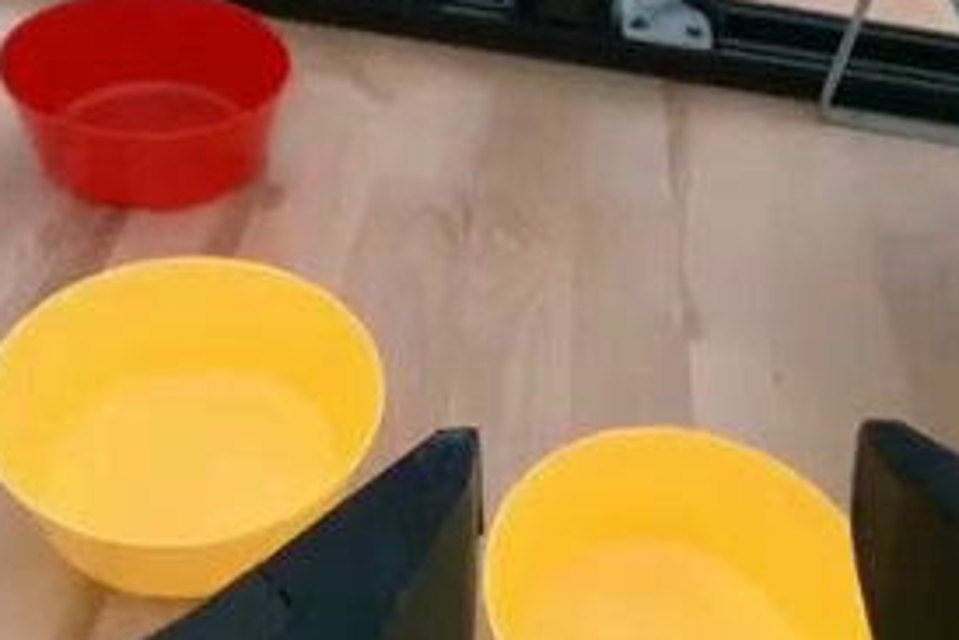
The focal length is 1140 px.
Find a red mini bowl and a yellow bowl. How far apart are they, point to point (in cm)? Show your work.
Red mini bowl: at (141, 71), depth ≈ 52.2 cm
Yellow bowl: at (670, 589), depth ≈ 36.8 cm
Gap in the image plane ≈ 30.0 cm
Depth gap = 52.2 − 36.8 = 15.4 cm
Total distance = √(gap in the image plane² + depth gap²) = √(30.0² + 15.4²) = 33.7 cm
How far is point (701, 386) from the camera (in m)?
0.448
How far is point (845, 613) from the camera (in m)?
0.340
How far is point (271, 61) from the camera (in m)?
0.503
